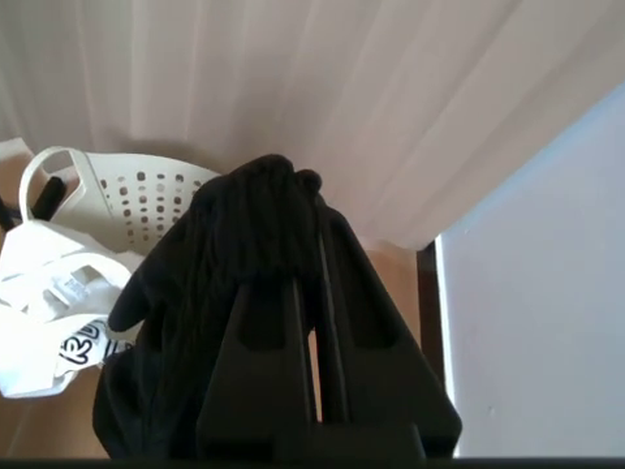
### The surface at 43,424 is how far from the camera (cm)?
71.3

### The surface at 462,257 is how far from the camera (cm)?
100.7

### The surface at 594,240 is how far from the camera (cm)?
69.8

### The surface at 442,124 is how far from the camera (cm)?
80.8

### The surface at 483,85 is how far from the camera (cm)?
72.7

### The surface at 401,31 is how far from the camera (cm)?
65.8

